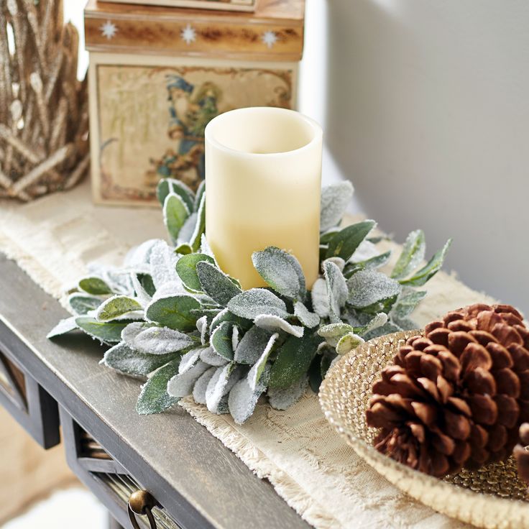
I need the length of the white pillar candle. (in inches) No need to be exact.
5
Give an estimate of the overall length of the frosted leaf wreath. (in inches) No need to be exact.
10
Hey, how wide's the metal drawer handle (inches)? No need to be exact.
1
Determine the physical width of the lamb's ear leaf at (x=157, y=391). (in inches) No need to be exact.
1
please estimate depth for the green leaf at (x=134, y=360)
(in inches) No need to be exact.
31
